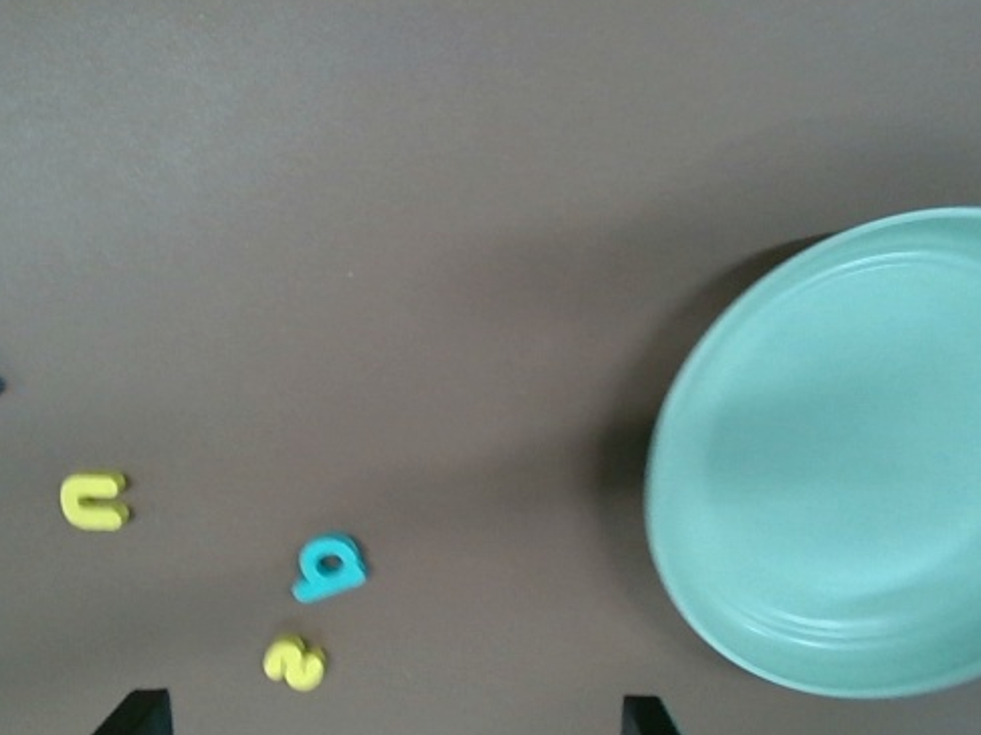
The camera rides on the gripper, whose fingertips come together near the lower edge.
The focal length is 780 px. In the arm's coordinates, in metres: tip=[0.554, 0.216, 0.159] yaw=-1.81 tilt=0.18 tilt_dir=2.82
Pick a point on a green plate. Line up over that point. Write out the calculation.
Green plate: at (875, 447)
Where the gripper would land: (430, 458)
Error right in the image ≈ 0.179 m
Error up in the image ≈ 0.005 m
Image right, in the arm's axes = (cos(yaw), sin(yaw)) = (cos(-1.81), sin(-1.81)) = (-0.237, -0.972)
Image up, in the arm's axes = (-sin(yaw), cos(yaw)) = (0.972, -0.237)
Move = error right × image right + error up × image up = 0.179 × (-0.237, -0.972) + 0.005 × (0.972, -0.237) = (-0.038, -0.175) m
Target = tip + move = (0.554, 0.216) + (-0.038, -0.175) = (0.516, 0.041) m
Distance to move = √((-0.038)² + (-0.175)²) = 0.179 m
Lined up before moving (within 0.02 m)? 0.179 ≥ 0.02, so no
